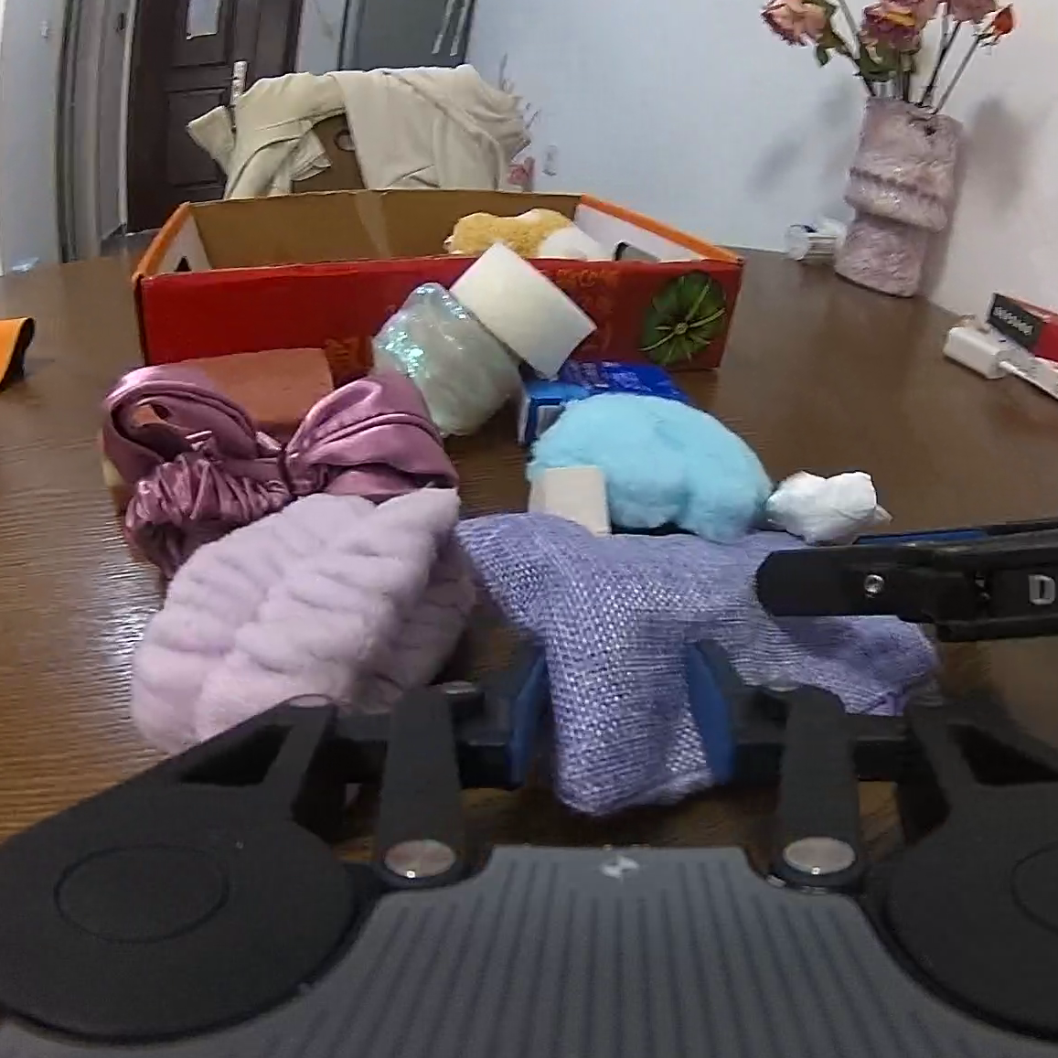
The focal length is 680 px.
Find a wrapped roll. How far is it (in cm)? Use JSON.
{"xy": [443, 367], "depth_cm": 26.3}
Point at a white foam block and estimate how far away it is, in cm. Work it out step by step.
Pixel: (525, 304)
Opposite edges: (473, 263), (571, 352)
Size in the image = sqrt((571 - 473)**2 + (352 - 263)**2) = 132 px
Actual size ~ 5.7 cm
Distance = focal length * actual size / size in the image = 680 * 5.7 / 132 = 29.4 cm
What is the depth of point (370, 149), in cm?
99.6
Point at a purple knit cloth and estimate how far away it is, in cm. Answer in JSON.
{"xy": [625, 614], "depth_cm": 15.3}
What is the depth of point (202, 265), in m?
0.390
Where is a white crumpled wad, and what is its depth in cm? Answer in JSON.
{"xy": [826, 503], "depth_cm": 22.5}
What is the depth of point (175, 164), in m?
3.407
